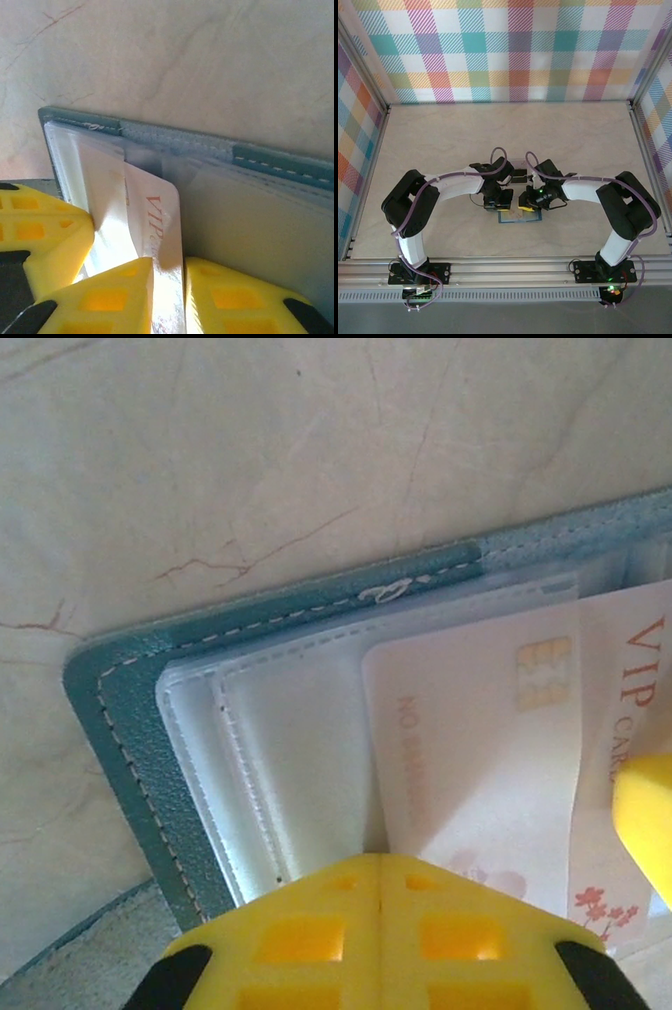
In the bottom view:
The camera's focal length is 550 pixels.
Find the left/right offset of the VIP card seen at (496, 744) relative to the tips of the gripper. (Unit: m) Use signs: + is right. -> +0.018
